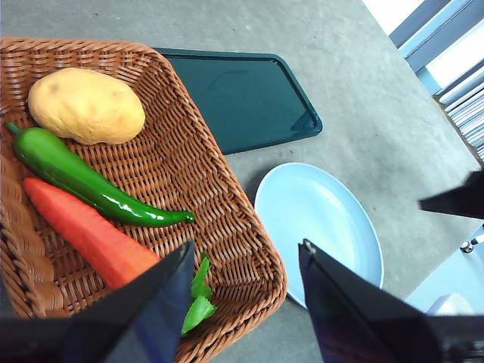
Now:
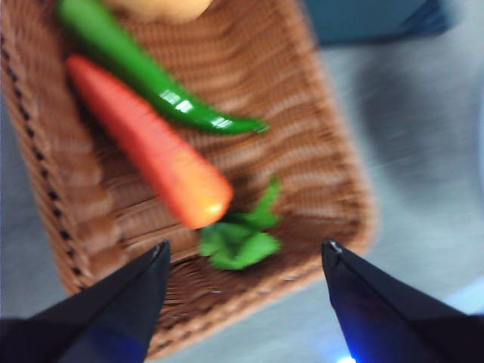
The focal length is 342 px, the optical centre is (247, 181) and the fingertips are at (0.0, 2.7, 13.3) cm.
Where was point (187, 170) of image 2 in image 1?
[134, 256]
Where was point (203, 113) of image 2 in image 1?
[143, 209]
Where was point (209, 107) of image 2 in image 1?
[147, 205]
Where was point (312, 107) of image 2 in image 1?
[229, 195]
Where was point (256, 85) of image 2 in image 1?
[182, 185]
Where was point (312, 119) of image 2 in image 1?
[230, 204]
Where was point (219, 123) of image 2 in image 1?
[156, 216]
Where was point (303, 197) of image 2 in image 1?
[230, 269]
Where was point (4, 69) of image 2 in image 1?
out of view
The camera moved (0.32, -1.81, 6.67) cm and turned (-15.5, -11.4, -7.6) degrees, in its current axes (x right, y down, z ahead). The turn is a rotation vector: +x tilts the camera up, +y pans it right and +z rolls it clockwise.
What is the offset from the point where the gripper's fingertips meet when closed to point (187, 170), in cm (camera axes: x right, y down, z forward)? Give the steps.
In image 1: (134, 256)
Lens distortion: small
Without the rotation = (134, 256) rotated by (15.5, 11.4, 7.6) degrees = (205, 151)
Shift in y = 151 - 170 = -19 px
Pixels from centre = 151 - 181 = -30 px
Depth = (focal length * move down - pixels from centre * move ahead) / shift = (342 * (-1.81) - (-30) * 6.67) / (-19) = (-619.02 - (-200.1)) / (-19) = -418.92 / (-19) = 22.0 cm
Right of the camera = (x - centre x) * depth / focal length = (187 - 247) * 22.0 / 342 = -3.9 cm
Down from the camera = (y - centre y) * depth / focal length = (170 - 181) * 22.0 / 342 = -0.7 cm
From the fingertips = (right, down, depth) - fingertips = (-3.9, -0.7, 22.0) - (0.0, 2.7, 13.3) = (-3.9, -3.4, 8.7) cm
Would the fingertips close on that exact spot? no
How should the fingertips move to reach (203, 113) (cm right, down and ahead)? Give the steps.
In image 1: (143, 209)
Lens distortion: small
Without the rotation = (143, 209) rotated by (15.5, 11.4, 7.6) degrees = (216, 107)
Shift in x = 216 - 203 = 13 px
Pixels from centre = 216 - 247 = -31 px
Depth = (focal length * move right - pixels from centre * move ahead) / shift = (342 * 0.32 - (-31) * 6.67) / 13 = (109.44 - (-206.77)) / 13 = 316.21 / 13 = 24.3 cm
Right of the camera = (x - centre x) * depth / focal length = (203 - 247) * 24.3 / 342 = -3.1 cm
Down from the camera = (y - centre y) * depth / focal length = (113 - 181) * 24.3 / 342 = -4.8 cm
From the fingertips = (right, down, depth) - fingertips = (-3.1, -4.8, 24.3) - (0.0, 2.7, 13.3) = (-3.1, -7.5, 11.0) cm
Would the fingertips close on that exact spot? no
